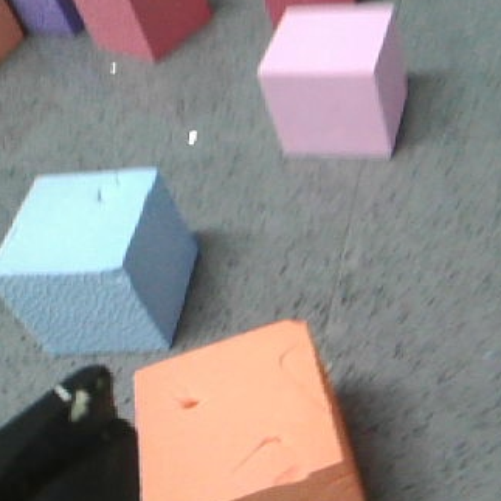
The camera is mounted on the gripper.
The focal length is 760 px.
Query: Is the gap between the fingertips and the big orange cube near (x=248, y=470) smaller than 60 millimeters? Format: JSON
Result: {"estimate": false}
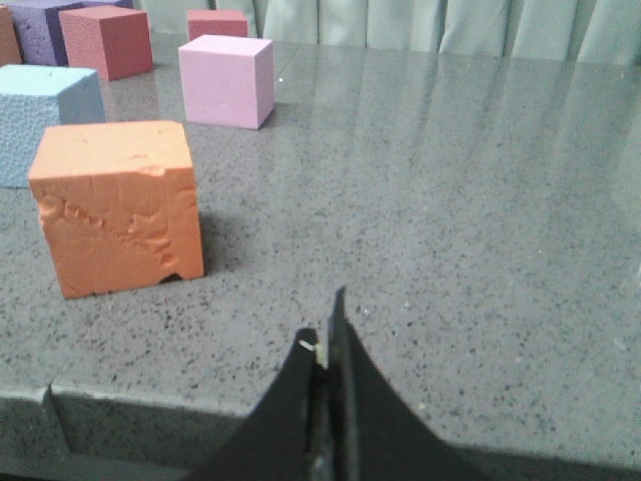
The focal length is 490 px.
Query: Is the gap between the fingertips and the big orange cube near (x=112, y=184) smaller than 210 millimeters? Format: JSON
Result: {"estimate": true}
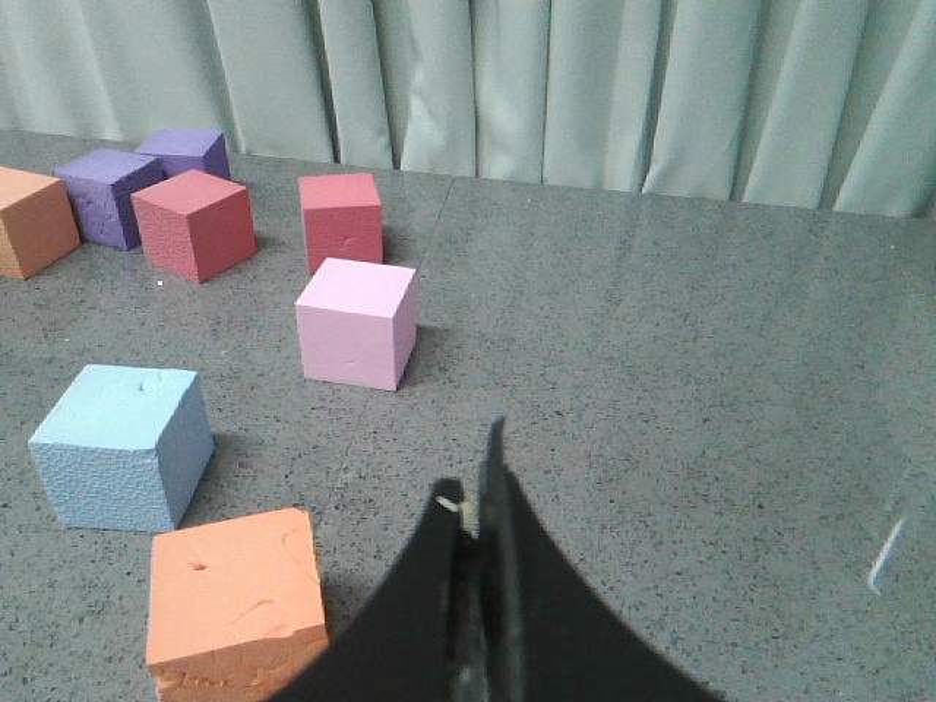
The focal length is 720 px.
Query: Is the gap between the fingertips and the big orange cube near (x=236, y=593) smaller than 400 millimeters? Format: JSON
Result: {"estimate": true}
